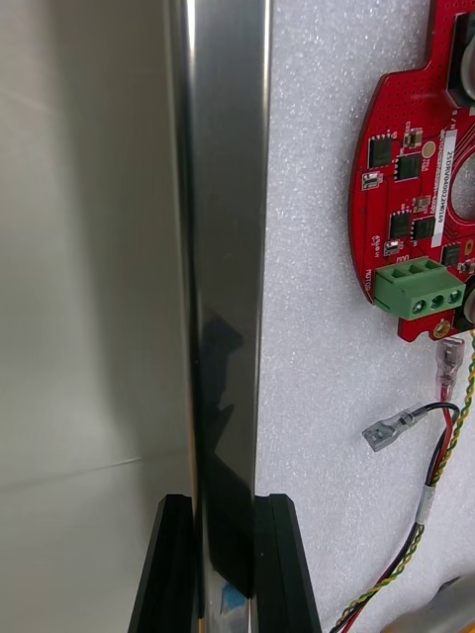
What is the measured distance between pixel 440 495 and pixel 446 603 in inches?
6.24

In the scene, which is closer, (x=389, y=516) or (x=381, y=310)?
(x=381, y=310)

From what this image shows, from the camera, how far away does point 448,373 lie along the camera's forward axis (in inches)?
7.17

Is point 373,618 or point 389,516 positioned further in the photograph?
point 373,618

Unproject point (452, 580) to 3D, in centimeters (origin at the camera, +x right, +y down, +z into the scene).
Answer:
(18.5, 21.8, 31.9)

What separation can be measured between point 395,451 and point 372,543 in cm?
7.4

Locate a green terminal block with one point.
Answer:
(416, 287)

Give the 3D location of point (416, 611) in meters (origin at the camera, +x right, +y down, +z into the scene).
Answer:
(0.152, 0.241, 0.315)

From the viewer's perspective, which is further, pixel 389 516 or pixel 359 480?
pixel 389 516

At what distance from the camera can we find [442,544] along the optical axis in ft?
0.898

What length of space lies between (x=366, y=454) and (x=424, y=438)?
3.7 centimetres

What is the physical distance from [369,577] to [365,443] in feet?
0.421

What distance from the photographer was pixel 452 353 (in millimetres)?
174

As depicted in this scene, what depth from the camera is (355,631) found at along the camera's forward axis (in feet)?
0.897

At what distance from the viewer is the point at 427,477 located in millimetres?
217

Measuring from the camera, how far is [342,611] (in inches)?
10.02

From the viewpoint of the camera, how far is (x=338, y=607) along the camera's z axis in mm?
250

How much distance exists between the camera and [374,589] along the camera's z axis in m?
0.249
